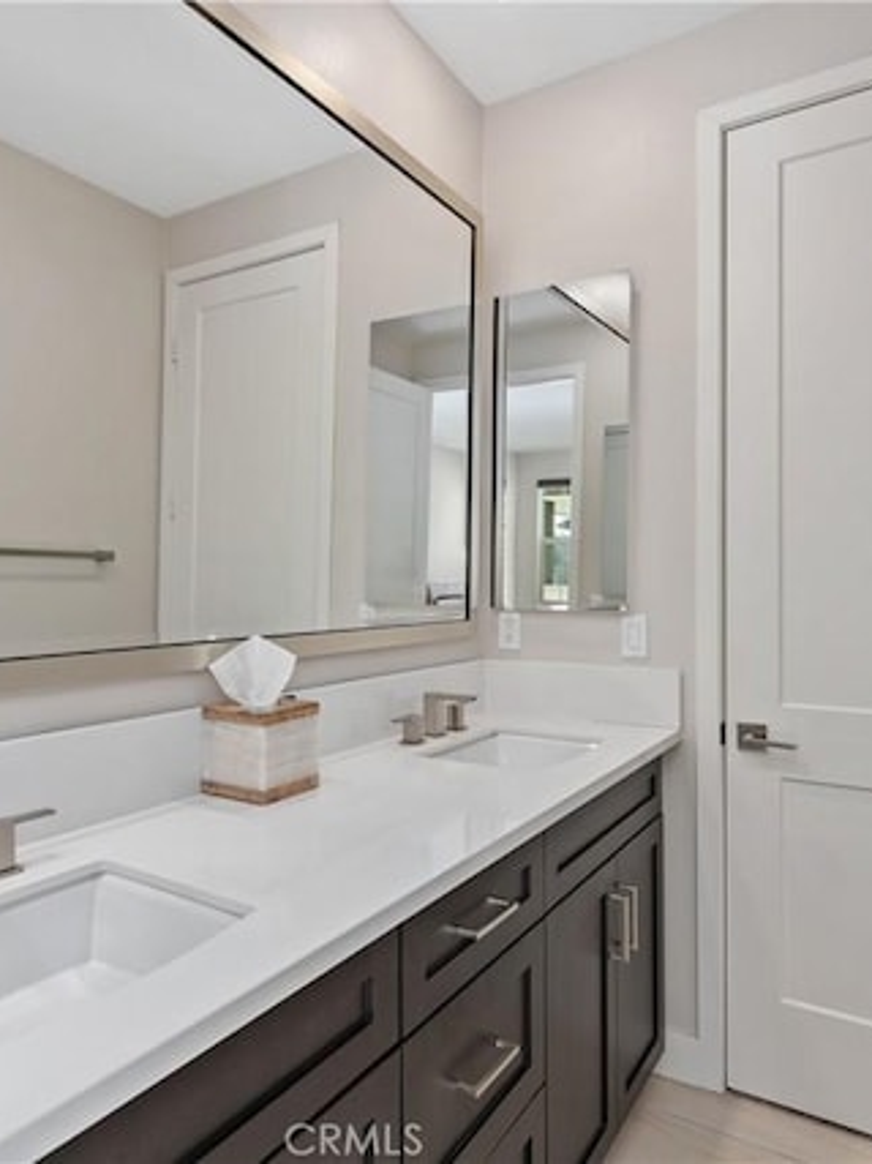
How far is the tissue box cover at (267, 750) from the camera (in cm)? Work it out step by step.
Edges: (201, 750), (318, 750)
Real size ≈ 20.3 cm
Size in the image = 318 - 201 = 117 px
Focal length ≈ 860 px
Depth = focal length · real size / size in the image = 860 · 20.3 / 117 = 149.2 cm
